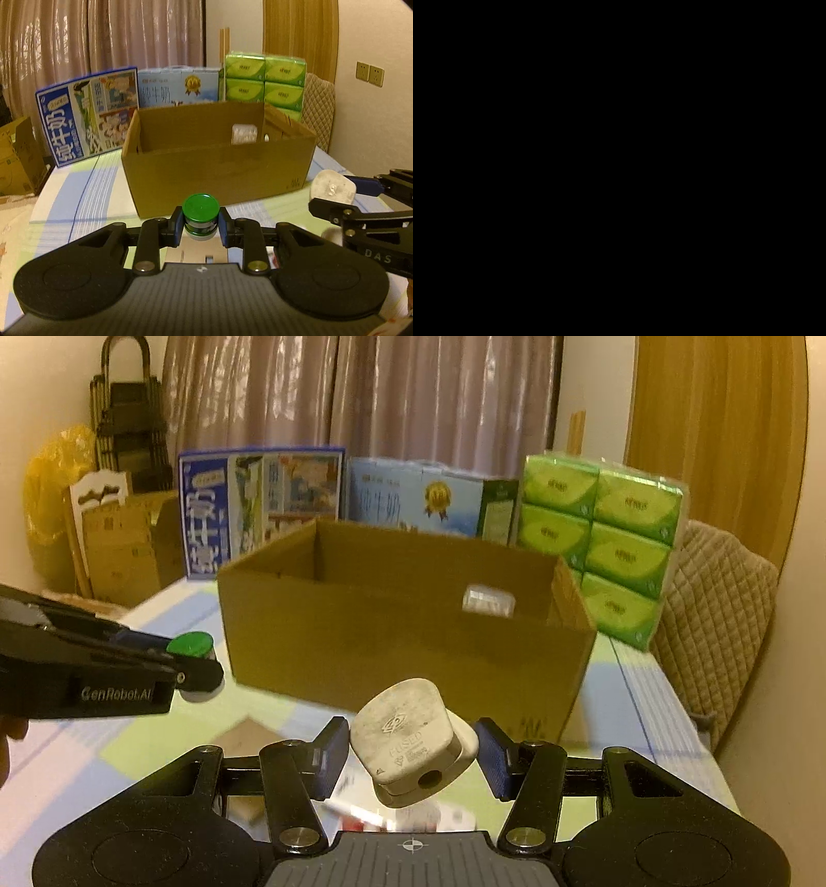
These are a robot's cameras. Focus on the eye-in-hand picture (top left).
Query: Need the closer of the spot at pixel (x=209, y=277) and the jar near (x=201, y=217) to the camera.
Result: the spot at pixel (x=209, y=277)
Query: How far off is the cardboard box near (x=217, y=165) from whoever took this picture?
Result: approx. 28.2 cm
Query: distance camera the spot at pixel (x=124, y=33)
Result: approx. 110.1 cm
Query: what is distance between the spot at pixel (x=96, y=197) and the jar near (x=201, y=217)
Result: approx. 31.1 cm
